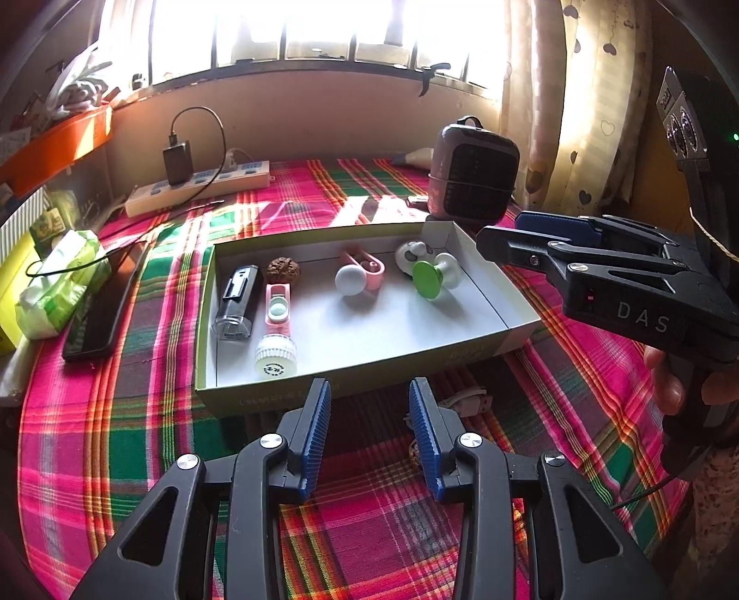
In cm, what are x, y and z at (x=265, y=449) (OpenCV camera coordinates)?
(-3.0, 4.0, 7.3)

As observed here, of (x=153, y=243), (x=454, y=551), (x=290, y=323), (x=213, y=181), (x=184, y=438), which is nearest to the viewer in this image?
(x=454, y=551)

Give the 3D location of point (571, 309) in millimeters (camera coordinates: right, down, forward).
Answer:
(71, -2, 82)

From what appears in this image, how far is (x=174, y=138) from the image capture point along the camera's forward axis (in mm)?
302

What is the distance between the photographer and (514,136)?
459 millimetres

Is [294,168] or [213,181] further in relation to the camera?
[294,168]

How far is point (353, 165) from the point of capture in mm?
494

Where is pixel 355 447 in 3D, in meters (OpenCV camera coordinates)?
(-0.008, 0.078, 0.154)

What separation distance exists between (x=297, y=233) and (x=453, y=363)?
0.167 metres

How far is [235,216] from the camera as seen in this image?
0.316 metres

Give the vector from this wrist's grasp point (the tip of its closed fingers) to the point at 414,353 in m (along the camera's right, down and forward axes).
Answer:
(0.026, -0.013, 0.028)

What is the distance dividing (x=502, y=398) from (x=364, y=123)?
1.879 ft

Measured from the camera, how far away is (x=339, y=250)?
264 millimetres

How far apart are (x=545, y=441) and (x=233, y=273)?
27.4 centimetres

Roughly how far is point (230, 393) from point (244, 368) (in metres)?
0.045

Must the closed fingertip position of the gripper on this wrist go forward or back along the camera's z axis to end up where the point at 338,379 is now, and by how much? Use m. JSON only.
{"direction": "forward", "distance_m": 0.021}

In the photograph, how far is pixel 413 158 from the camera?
50.1 centimetres

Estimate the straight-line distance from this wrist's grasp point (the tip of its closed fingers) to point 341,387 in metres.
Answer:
0.033

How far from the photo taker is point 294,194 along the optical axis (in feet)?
1.225

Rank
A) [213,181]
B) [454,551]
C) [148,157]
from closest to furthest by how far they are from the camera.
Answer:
[454,551] < [213,181] < [148,157]

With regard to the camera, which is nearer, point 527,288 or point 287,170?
point 527,288

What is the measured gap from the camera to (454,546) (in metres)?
0.113

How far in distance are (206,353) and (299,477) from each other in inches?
4.78

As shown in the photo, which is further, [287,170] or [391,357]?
[287,170]

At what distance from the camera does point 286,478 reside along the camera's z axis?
67 mm

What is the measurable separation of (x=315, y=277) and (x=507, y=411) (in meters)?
0.191

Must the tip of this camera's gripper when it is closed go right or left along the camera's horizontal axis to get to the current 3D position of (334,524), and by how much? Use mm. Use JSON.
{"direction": "left", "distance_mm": 18}
